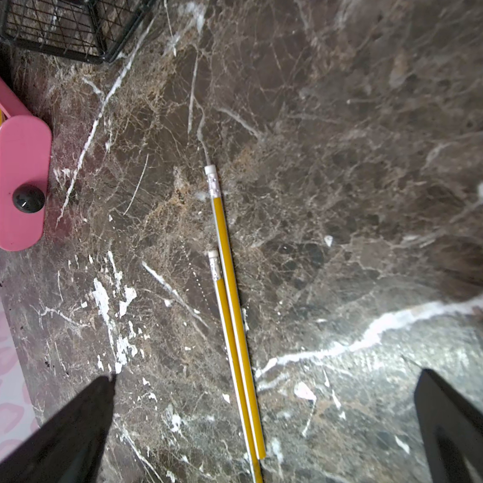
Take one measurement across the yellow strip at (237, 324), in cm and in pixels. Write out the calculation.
True span ≈ 17.1 cm
Endpoints: (215, 198), (261, 458)
Span in pixels = √((261 − 215)² + (458 − 198)²) = 264 px
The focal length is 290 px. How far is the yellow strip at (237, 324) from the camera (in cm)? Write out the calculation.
Depth = focal length × true span / span in pixels = 290 × 17.1 / 264 = 18.8 cm
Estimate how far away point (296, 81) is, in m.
0.144
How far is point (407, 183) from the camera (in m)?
0.123
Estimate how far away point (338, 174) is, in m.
0.140
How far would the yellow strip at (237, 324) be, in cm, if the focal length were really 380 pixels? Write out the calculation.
Depth = focal length × true span / span in pixels = 380 × 17.1 / 264 = 24.6 cm
